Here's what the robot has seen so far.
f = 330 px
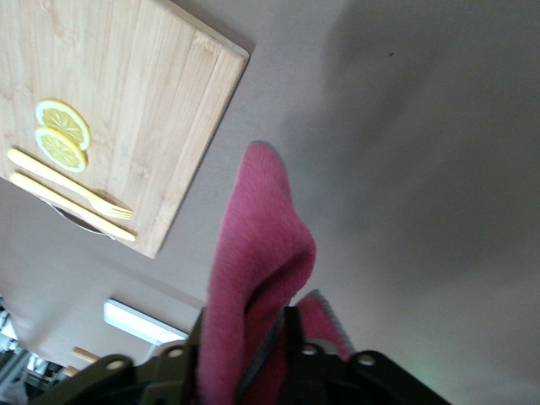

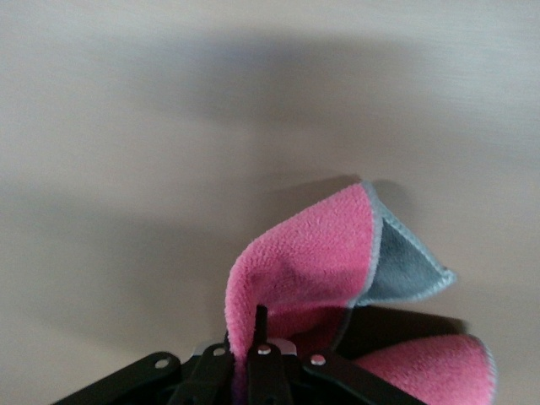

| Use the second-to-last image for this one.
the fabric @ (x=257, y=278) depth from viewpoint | 0.13 m |
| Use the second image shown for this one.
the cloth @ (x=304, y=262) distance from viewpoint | 0.15 m |
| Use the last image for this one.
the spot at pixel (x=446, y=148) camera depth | 0.14 m |
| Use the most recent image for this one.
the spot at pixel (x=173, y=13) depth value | 0.15 m |
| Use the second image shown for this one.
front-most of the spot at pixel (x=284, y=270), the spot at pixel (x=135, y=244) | The spot at pixel (x=284, y=270) |
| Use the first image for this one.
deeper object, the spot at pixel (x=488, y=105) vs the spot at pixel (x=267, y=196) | The spot at pixel (x=488, y=105) |
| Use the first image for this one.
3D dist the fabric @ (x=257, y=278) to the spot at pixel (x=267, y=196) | 0.04 m |
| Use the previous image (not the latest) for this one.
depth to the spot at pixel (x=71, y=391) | 0.10 m |
